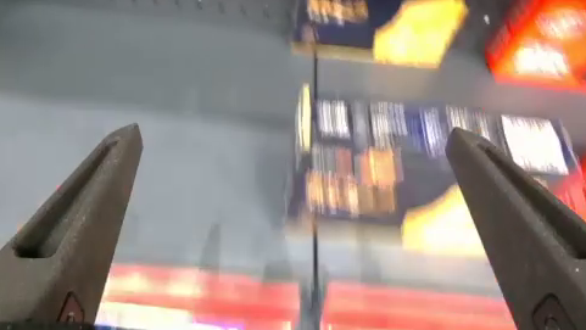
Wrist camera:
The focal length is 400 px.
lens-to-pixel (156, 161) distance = 333mm
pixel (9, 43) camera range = 399mm
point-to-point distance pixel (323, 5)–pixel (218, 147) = 185mm
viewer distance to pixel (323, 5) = 405mm
